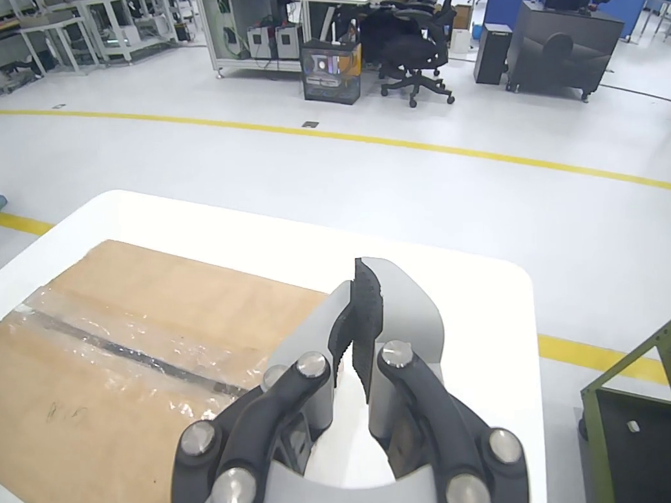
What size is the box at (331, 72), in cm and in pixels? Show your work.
Real size: about 49.5 cm
Edge pixels: (302, 71), (360, 73)
Apparent size = sqrt((360 - 302)^2 + (73 - 71)^2) = 58 px
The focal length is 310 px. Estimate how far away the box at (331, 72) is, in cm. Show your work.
Distance = focal length * real size / apparent size = 310 * 49.5 / 58 = 264.6 cm
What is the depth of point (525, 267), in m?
1.389
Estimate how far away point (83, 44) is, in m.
3.578
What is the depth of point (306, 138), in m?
2.200
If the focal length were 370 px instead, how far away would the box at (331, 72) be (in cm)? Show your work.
Distance = focal length * real size / apparent size = 370 * 49.5 / 58 = 315.8 cm
